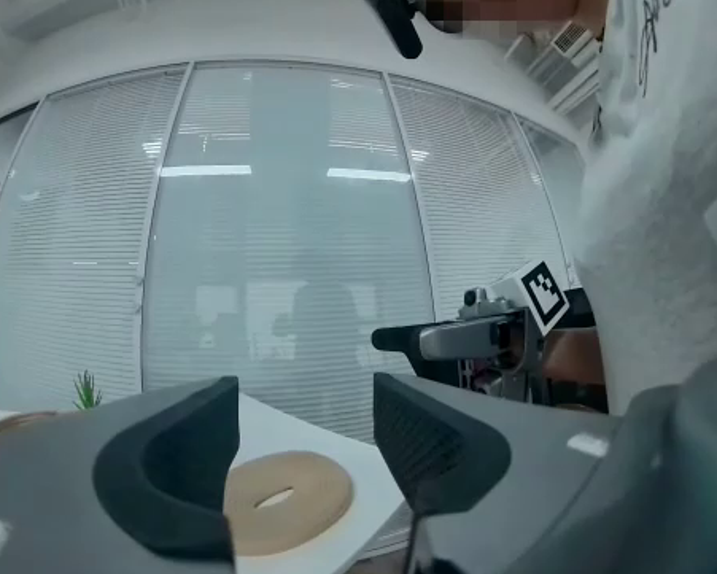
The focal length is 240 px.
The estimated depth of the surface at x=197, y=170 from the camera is 74 cm.
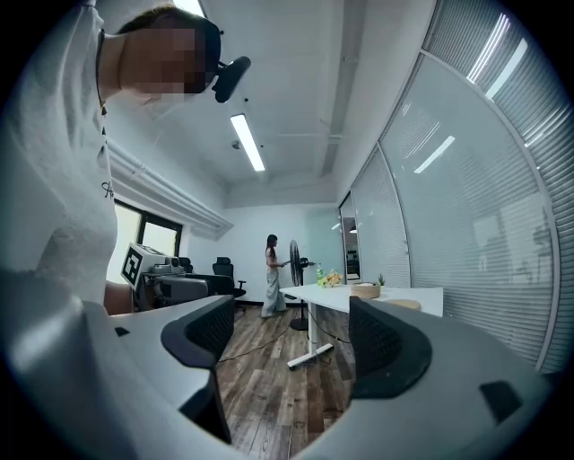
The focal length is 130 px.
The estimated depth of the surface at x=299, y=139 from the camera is 255 cm.
